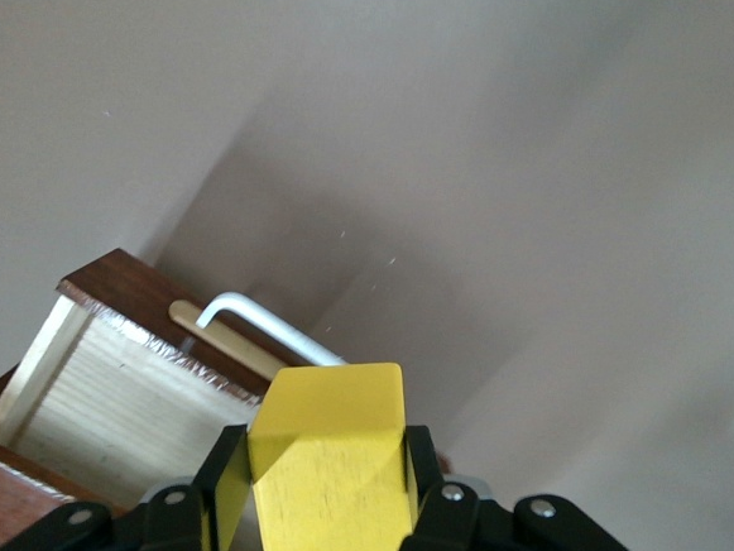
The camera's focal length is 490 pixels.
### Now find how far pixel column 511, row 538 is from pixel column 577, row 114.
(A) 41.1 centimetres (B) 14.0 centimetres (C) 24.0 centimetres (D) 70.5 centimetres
A

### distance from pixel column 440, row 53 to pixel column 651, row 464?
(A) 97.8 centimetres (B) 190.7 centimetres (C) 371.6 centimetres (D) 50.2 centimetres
D

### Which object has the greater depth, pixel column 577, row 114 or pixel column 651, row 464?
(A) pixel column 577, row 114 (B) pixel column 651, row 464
B

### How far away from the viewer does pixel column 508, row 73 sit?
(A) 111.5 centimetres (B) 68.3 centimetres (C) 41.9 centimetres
C

